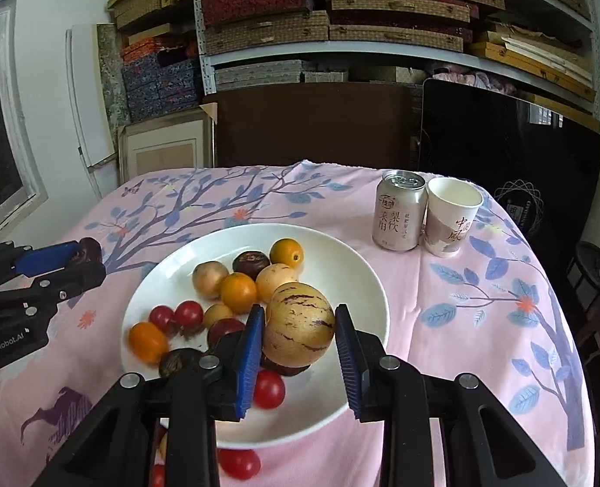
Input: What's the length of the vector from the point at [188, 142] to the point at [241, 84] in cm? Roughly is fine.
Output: roughly 36 cm
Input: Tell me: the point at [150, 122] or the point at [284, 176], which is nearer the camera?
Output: Looks like the point at [284, 176].
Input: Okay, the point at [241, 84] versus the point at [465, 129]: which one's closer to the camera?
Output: I'd say the point at [465, 129].
